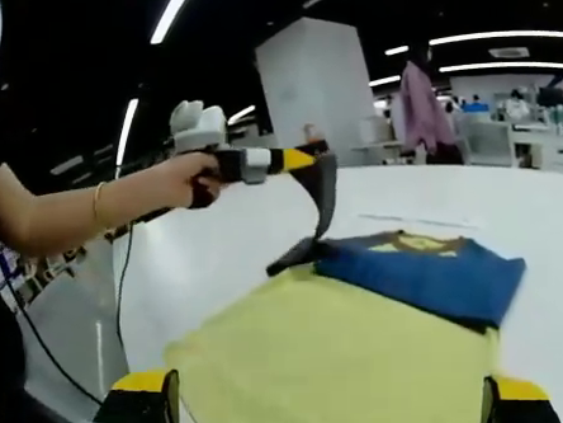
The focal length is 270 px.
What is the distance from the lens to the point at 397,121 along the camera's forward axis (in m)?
2.38

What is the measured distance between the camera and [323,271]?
40.2 cm

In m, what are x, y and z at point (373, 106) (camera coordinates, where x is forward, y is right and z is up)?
(3.442, 1.225, 1.527)

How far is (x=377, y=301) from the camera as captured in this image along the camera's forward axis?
0.30 m

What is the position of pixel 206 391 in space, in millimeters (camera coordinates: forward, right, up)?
(231, -89, -185)

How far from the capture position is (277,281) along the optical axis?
41.4 cm

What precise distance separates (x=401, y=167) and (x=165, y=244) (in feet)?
3.29

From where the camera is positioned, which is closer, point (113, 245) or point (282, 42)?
point (113, 245)

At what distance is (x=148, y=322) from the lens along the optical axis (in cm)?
41.6

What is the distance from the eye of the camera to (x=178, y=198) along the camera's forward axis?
0.31 meters

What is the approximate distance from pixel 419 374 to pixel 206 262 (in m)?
0.53

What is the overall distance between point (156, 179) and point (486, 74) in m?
6.62

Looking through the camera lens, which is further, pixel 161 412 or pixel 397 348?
pixel 397 348

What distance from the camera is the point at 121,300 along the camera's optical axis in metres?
0.55

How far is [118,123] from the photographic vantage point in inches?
172.75

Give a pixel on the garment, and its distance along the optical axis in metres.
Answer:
(424,271), 0.315 metres

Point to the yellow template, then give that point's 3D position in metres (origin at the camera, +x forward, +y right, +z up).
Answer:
(335,395), at (0.187, 0.042, -0.156)

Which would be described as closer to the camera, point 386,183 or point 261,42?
point 386,183

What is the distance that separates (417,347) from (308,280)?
8.30 inches
